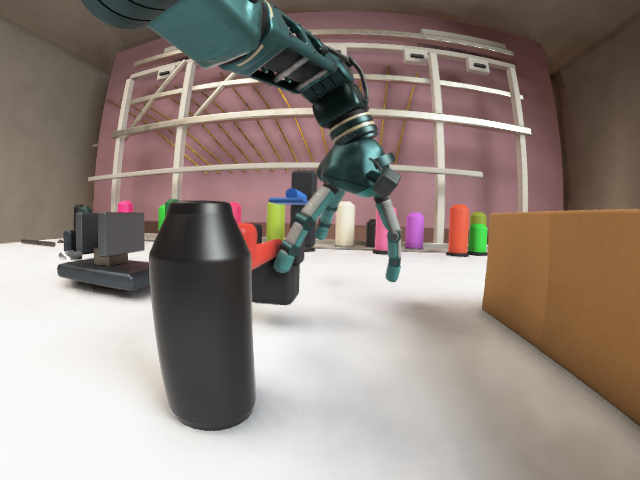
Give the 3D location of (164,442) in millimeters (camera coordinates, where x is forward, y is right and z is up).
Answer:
(133, -97, -126)

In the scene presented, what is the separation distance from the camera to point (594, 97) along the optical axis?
1.918m

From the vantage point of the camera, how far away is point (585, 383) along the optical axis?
16.5 centimetres

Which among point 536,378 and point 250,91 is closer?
point 536,378

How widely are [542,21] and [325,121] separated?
3.300 m

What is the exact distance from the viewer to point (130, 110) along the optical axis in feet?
7.544

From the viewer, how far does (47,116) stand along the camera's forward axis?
2121 mm

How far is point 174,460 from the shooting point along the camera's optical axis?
12.0 cm

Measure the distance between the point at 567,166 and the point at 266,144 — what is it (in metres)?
3.532

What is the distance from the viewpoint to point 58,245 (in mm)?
1064

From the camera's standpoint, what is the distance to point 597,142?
202.6 centimetres

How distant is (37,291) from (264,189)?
6.301 feet

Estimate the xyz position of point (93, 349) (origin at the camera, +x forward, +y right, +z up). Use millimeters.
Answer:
(228, -240, -116)

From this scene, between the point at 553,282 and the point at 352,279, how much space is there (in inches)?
18.72

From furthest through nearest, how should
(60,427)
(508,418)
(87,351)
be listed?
(87,351) → (508,418) → (60,427)

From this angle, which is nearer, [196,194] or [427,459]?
[427,459]

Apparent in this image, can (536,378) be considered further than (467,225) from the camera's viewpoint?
No

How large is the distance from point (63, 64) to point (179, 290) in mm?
4263

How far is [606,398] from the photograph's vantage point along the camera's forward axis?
5.21 inches

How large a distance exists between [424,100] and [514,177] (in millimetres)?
981

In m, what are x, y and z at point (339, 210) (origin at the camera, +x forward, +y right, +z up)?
(1.395, 0.094, 0.142)

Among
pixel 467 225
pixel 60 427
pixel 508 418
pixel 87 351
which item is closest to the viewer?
pixel 60 427

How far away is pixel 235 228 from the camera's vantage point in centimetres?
17.2
